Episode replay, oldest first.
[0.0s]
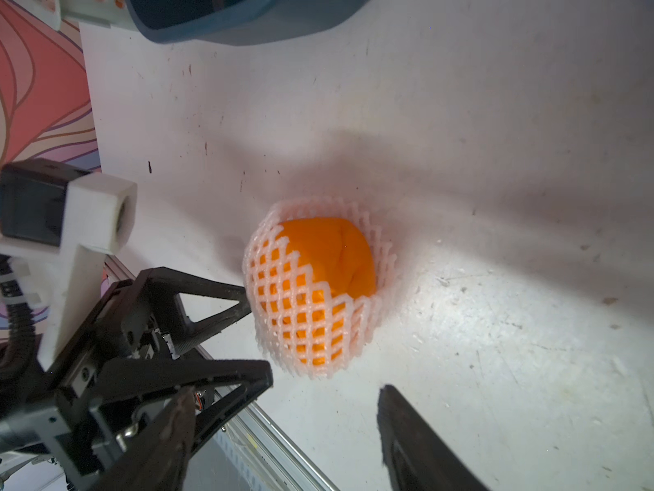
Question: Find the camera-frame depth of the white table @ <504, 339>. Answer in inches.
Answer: 5.6

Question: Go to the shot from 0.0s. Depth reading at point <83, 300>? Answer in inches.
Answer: 5.3

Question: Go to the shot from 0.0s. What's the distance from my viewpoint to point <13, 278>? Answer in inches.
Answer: 4.5

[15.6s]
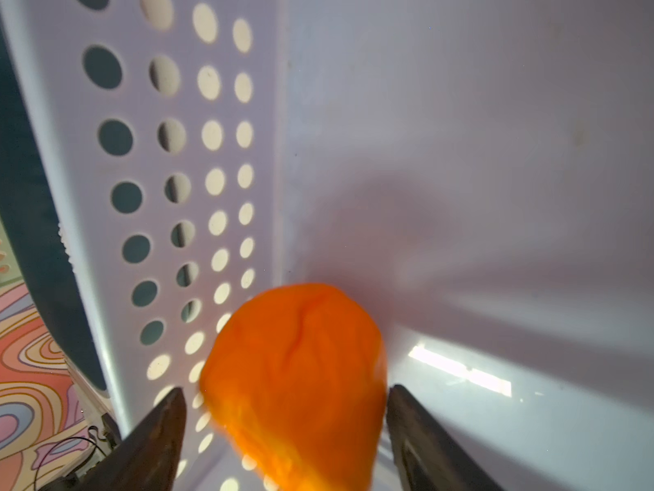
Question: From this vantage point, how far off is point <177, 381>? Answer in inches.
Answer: 4.1

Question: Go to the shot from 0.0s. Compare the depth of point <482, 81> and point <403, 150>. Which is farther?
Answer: point <403, 150>

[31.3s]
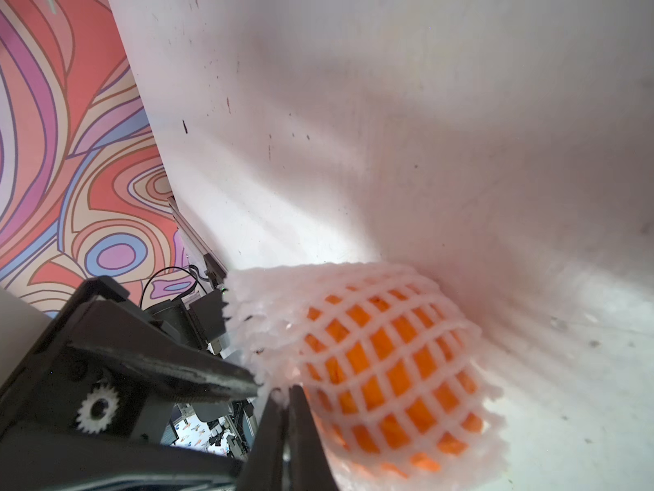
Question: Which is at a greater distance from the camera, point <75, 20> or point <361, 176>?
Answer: point <75, 20>

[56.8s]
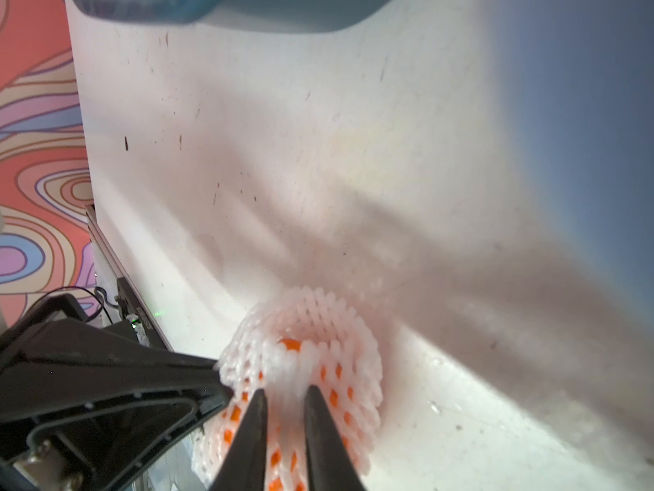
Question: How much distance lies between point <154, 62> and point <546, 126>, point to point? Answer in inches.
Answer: 9.7

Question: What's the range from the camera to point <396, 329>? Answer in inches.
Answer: 4.6

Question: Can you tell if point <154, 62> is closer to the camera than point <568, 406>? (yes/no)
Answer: no

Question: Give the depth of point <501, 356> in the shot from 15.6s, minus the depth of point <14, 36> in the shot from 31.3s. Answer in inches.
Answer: -9.1

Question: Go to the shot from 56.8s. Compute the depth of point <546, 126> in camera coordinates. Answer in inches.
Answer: 3.0

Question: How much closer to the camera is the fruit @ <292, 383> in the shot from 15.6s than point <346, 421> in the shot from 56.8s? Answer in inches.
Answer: 1.0

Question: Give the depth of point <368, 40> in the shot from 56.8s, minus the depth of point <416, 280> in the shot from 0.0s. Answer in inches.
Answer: -2.5

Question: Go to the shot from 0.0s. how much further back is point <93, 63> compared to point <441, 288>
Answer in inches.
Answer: 7.8

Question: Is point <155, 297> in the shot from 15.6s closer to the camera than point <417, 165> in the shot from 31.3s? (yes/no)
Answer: yes

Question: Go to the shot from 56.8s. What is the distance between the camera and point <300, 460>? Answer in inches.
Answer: 3.5

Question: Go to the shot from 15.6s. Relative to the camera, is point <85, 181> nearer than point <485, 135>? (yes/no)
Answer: yes

